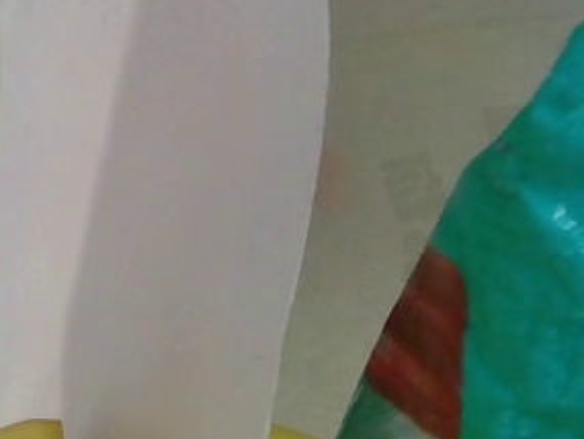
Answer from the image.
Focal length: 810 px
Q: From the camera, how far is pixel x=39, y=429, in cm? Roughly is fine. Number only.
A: 8
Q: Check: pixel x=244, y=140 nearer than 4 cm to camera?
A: no
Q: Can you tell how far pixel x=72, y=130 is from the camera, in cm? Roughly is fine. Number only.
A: 10
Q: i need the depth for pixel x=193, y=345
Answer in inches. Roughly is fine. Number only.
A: 3
